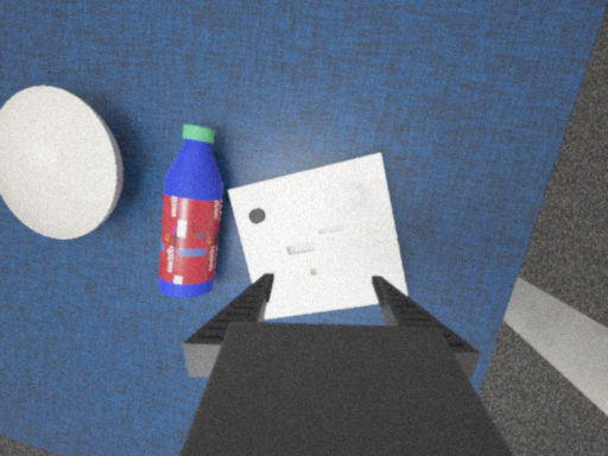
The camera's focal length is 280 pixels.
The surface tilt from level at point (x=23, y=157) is 45 degrees.
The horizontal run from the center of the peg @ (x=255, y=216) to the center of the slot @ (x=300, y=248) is 0.059 metres.
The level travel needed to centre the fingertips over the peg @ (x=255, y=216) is 0.087 metres.
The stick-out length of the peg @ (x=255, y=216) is 0.009 metres.
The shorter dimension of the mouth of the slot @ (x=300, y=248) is 0.011 metres.
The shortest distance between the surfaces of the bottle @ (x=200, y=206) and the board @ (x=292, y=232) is 0.006 metres.
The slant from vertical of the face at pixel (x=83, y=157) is 90 degrees.
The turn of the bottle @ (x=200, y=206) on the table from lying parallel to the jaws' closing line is 82 degrees.
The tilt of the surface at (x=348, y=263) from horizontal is 0 degrees.
